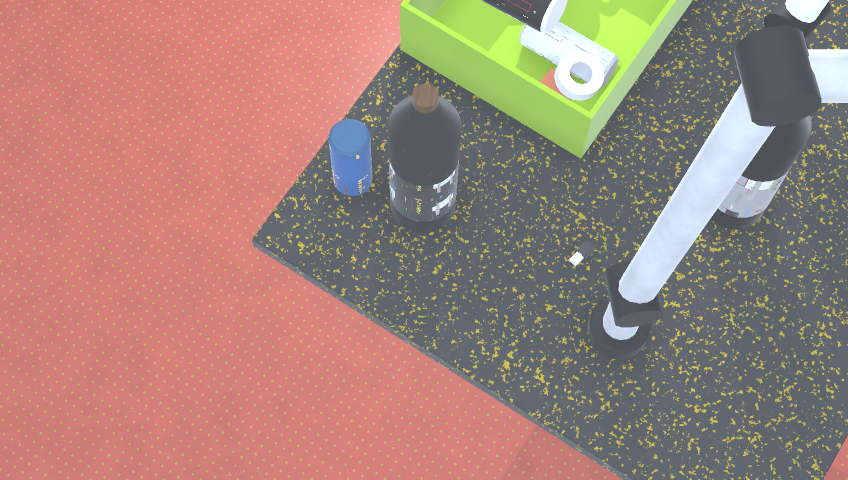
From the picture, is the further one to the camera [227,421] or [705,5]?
[227,421]

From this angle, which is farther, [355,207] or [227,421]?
[227,421]

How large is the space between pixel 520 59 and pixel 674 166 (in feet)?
0.86

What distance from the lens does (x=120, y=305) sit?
8.623 feet

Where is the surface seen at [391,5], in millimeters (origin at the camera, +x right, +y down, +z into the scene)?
(-67, -482, 2876)

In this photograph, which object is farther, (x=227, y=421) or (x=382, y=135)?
(x=227, y=421)

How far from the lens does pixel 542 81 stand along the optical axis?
6.271 ft

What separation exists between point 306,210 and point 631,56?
478 millimetres

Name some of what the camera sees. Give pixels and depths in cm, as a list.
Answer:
- plug (582, 253): 185.0 cm
- bottle (423, 160): 166.1 cm

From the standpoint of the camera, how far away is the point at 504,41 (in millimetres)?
1981

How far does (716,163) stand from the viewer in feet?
4.31

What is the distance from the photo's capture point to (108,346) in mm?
2598

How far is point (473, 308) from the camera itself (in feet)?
6.02

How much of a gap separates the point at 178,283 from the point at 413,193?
1.01m

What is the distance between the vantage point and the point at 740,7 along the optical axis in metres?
2.01

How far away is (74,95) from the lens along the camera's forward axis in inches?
109.89

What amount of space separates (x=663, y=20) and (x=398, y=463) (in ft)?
3.34

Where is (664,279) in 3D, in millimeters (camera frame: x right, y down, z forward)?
(273, 45, 1588)
